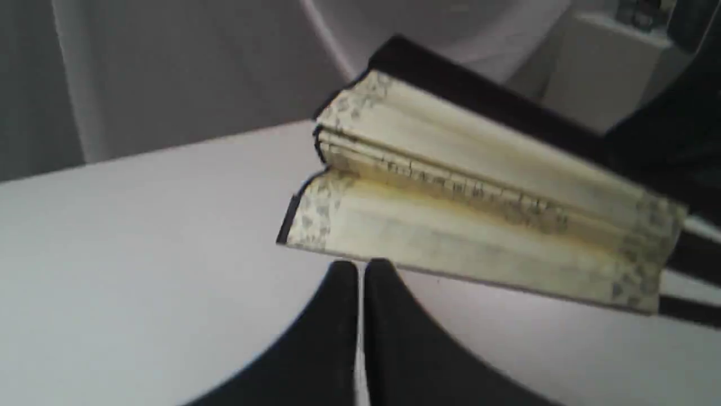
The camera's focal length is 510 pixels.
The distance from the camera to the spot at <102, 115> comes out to 1127 millimetres.
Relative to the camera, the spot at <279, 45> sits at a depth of 1315 millimetres.
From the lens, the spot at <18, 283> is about 351 millimetres away.
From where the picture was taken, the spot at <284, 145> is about 553 millimetres away.
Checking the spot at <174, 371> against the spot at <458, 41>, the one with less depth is the spot at <174, 371>.
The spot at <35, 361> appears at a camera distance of 300 millimetres.
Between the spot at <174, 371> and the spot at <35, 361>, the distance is 81 millimetres.
